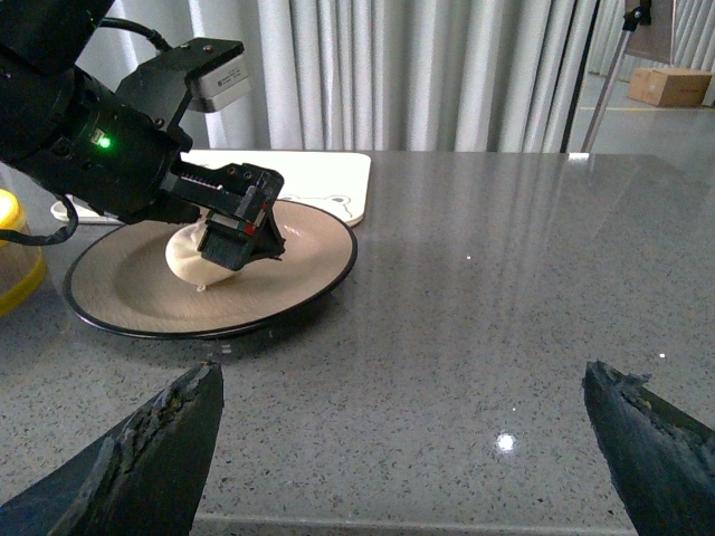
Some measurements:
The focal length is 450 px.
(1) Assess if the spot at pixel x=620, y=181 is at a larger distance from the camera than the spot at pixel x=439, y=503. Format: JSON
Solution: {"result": true}
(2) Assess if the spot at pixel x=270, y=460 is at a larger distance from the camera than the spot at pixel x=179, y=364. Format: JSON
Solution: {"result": false}
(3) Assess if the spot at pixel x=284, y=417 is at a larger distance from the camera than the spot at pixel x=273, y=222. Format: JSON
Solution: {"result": false}
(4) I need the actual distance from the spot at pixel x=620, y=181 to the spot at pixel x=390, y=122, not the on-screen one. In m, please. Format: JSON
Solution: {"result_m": 0.380}
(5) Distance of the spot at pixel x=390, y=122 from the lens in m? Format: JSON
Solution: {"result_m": 0.786}
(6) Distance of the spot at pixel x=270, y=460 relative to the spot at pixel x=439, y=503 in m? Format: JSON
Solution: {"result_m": 0.095}
